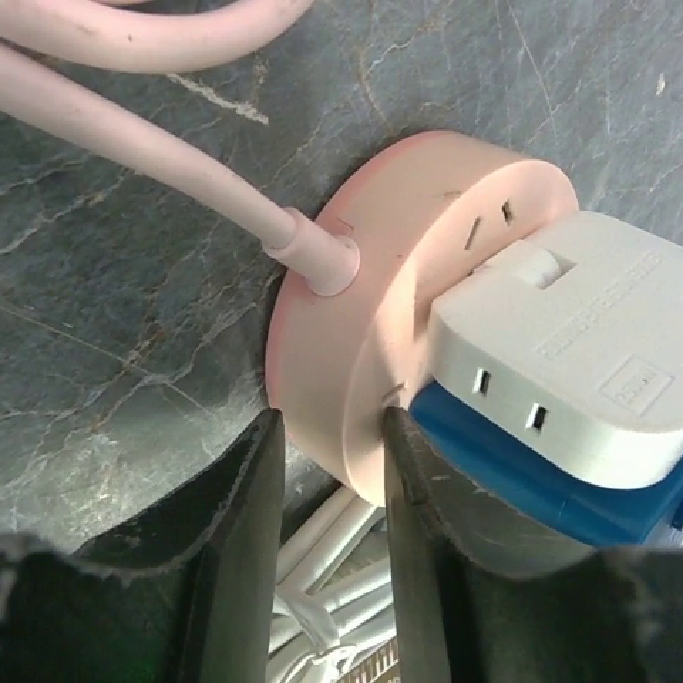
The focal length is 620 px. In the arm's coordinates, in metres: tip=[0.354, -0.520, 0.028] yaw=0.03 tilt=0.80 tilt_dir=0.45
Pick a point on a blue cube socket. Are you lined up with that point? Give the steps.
Blue cube socket: pixel (598, 515)
Spot straight below the gripper: (330, 420)
Gap right in the picture ≈ 0.020 m
Gap up in the picture ≈ -0.002 m
Picture right, in the arm's axes = (cos(yaw), sin(yaw)) = (cos(0.03), sin(0.03)) = (1.000, 0.030)
Picture up, in the arm's axes = (-sin(yaw), cos(yaw)) = (-0.030, 1.000)
Move = gap right * picture right + gap up * picture up = 0.020 * (1.000, 0.030) + (-0.002) * (-0.030, 1.000) = (0.020, -0.001) m
New position = tip + move = (0.354, -0.520) + (0.020, -0.001) = (0.374, -0.521) m
Distance to move = sqrt(0.020^2 + (-0.001)^2) = 0.02002 m
Lined up (within 0.02 m)? 0.02002 >= 0.02, so no
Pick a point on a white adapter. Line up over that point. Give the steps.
White adapter: pixel (598, 333)
Spot straight below the gripper: (330, 420)
Gap right in the picture ≈ 0.036 m
Gap up in the picture ≈ 0.029 m
Picture right, in the arm's axes = (cos(yaw), sin(yaw)) = (cos(0.03), sin(0.03)) = (1.000, 0.030)
Picture up, in the arm's axes = (-sin(yaw), cos(yaw)) = (-0.030, 1.000)
Move = gap right * picture right + gap up * picture up = 0.036 * (1.000, 0.030) + 0.029 * (-0.030, 1.000) = (0.035, 0.030) m
New position = tip + move = (0.354, -0.520) + (0.035, 0.030) = (0.389, -0.490) m
Distance to move = sqrt(0.035^2 + 0.030^2) = 0.046 m
Lined up already (within 0.02 m)? 0.046 >= 0.02, so no
